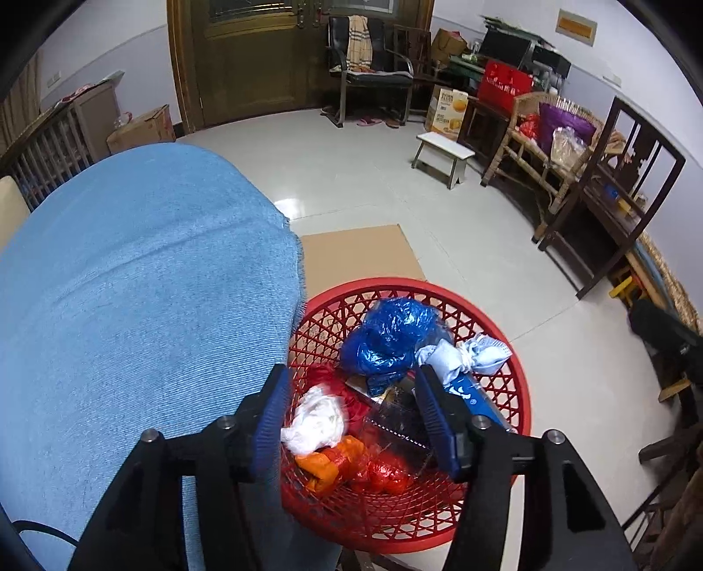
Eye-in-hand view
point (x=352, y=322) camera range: 0.280 m
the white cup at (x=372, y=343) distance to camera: not in this picture
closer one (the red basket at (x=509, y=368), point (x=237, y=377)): point (x=237, y=377)
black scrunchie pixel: not in frame
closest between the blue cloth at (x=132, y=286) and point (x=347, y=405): the blue cloth at (x=132, y=286)
